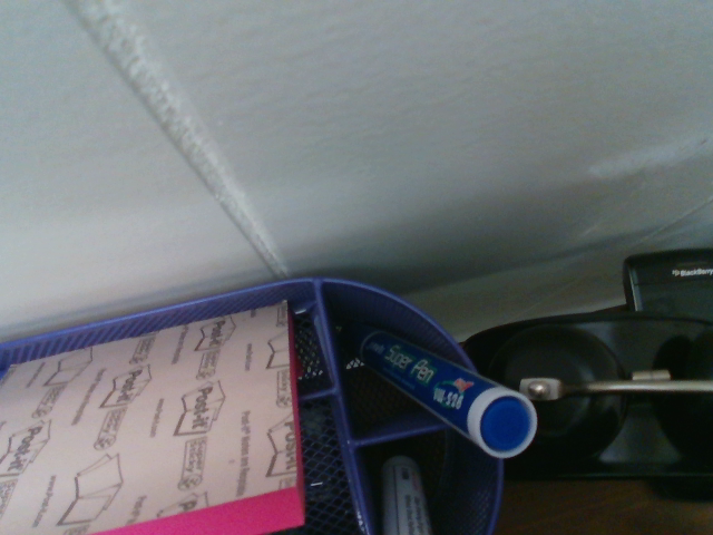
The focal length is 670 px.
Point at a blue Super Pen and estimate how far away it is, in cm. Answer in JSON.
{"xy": [447, 392], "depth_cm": 19.8}
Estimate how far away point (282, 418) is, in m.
0.187
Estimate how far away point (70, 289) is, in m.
0.190
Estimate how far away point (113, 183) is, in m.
0.127
